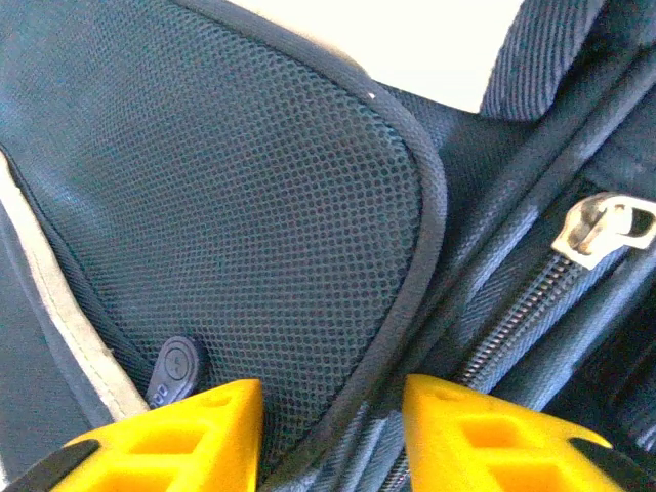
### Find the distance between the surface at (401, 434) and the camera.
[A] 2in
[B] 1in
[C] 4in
[C] 4in

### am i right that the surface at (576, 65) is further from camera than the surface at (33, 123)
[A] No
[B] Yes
[A] No

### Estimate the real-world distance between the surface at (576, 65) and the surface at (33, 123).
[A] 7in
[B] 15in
[A] 7in

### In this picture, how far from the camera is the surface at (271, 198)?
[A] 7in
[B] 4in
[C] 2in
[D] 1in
[B] 4in

